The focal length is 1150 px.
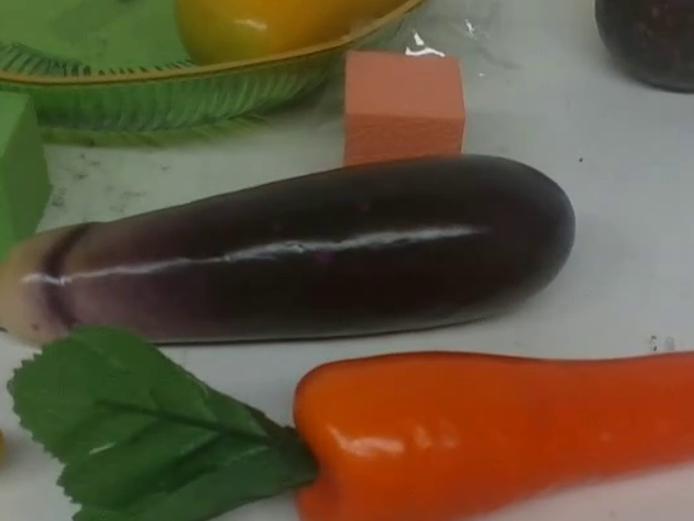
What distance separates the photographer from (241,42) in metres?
0.37

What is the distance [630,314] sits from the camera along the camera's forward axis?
1.065 feet

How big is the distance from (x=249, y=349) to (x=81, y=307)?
0.04 meters

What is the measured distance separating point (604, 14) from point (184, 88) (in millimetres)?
155

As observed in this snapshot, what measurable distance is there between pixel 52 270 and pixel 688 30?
22.8 cm

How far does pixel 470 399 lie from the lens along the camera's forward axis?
0.818 ft

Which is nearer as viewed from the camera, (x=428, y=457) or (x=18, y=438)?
(x=428, y=457)

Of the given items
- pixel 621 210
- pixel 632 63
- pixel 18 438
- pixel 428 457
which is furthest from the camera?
pixel 632 63

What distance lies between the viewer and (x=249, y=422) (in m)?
0.24

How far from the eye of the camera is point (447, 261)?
29.6 cm

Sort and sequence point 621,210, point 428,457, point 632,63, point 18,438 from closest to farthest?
point 428,457, point 18,438, point 621,210, point 632,63

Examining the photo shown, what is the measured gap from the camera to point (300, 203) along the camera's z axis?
298 millimetres

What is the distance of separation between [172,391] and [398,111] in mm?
136

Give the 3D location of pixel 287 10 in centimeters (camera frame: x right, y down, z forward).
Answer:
(-1.8, -7.6, 36.5)

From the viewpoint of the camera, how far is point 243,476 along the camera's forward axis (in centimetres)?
23.9

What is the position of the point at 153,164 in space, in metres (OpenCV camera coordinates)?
(-0.061, -0.030, 0.373)

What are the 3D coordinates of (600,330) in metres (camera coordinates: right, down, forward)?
(0.070, 0.019, 0.319)

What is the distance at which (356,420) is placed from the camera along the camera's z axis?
0.24 m

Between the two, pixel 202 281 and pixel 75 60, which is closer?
pixel 202 281

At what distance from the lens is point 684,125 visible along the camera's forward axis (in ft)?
1.32

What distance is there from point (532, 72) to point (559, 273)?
0.11 metres

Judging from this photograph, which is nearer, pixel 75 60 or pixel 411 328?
pixel 411 328

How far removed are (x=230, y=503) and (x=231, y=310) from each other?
62mm
